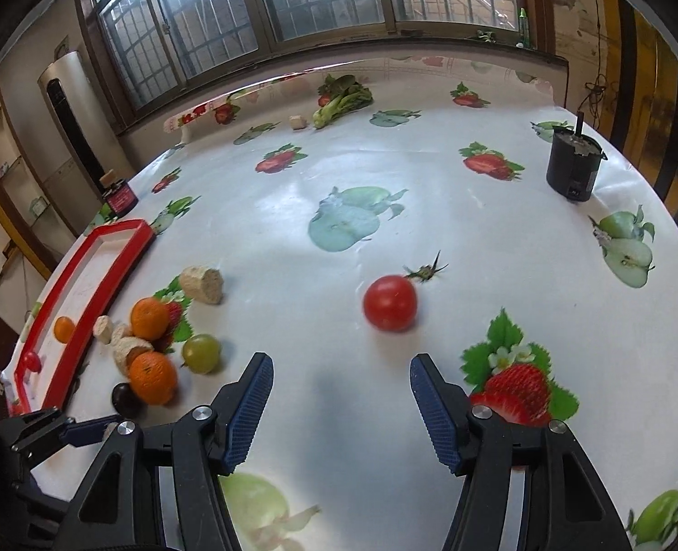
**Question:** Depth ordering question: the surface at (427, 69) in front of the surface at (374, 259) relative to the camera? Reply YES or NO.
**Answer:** NO

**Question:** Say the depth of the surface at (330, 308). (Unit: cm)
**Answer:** 18.1 centimeters

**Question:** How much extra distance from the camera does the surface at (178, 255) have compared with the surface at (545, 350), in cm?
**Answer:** 13.1 centimeters

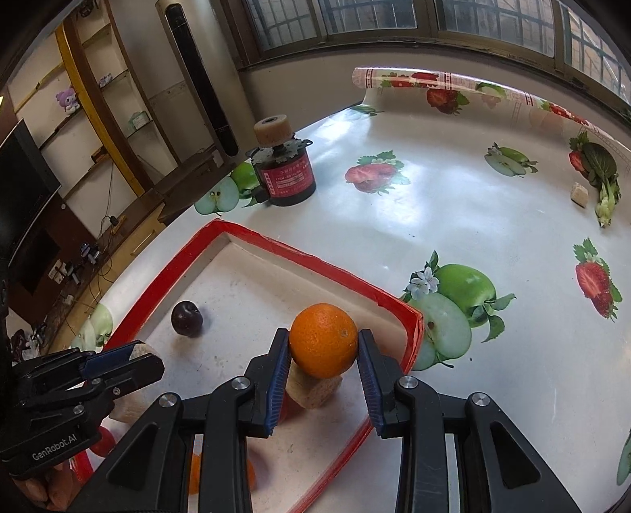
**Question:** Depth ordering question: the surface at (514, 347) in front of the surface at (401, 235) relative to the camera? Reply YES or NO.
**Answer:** YES

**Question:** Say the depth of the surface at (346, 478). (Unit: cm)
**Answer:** 9.6 centimeters

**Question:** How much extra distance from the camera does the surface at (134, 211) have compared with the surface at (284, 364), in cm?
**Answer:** 135.1 centimeters

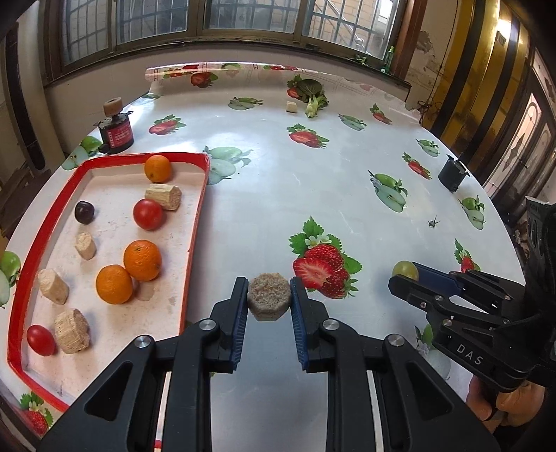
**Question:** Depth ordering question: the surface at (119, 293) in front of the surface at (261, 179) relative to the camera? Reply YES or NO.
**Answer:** YES

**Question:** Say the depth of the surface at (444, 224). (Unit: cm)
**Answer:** 29.6 centimeters

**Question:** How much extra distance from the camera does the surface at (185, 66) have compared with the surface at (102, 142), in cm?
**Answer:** 10.1 centimeters

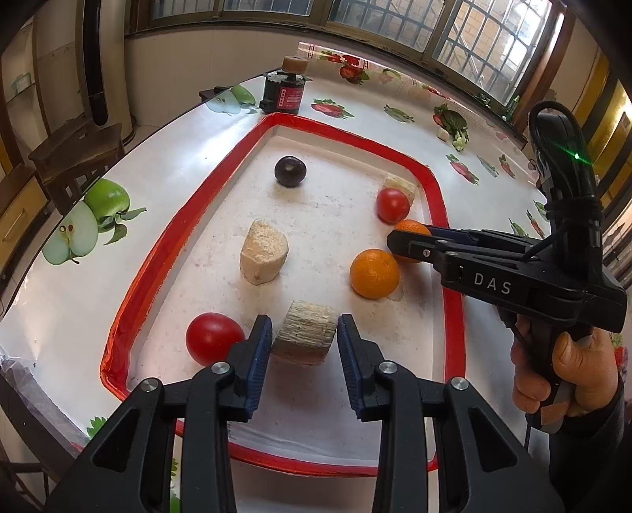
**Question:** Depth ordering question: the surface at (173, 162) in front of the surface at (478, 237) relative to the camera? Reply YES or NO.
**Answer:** NO

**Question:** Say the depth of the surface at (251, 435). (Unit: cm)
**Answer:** 10.5 centimeters

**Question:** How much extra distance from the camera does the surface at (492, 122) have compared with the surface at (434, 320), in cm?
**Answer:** 73.8 centimeters

